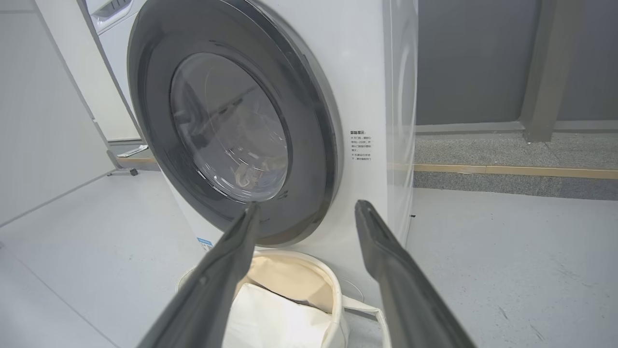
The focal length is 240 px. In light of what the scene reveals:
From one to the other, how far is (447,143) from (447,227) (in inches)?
18.42

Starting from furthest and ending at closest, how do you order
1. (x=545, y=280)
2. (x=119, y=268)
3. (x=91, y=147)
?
1. (x=91, y=147)
2. (x=119, y=268)
3. (x=545, y=280)

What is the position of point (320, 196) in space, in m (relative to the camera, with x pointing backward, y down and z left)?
(-0.390, 0.037, -0.021)

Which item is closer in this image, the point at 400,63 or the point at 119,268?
the point at 400,63

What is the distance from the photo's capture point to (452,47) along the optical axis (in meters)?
1.021

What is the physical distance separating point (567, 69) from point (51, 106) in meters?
2.715

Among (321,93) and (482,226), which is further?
(482,226)

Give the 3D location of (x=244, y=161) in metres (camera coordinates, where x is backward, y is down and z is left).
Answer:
(-0.554, -0.029, 0.147)

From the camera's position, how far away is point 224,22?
334mm

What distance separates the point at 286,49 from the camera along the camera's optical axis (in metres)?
0.310

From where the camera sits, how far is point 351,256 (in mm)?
489

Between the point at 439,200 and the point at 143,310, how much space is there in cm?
112.0

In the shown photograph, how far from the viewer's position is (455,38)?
3.291 ft

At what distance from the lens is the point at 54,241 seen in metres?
1.209

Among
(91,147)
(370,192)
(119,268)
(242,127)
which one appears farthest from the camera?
(91,147)

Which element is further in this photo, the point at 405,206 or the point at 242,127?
the point at 405,206

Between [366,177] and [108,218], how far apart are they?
1600mm

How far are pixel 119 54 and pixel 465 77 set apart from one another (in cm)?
126.3

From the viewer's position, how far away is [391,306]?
7.1 cm

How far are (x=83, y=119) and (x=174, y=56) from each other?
1819mm

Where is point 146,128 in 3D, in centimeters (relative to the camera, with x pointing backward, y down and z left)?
(-52.6, -10.1, 35.9)

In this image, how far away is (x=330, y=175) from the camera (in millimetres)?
366

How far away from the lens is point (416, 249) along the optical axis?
751mm
